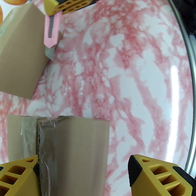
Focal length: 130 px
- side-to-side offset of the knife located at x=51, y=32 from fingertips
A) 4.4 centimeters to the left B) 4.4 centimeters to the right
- A) 4.4 centimeters to the left
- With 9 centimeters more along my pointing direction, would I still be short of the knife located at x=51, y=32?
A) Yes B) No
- A) Yes
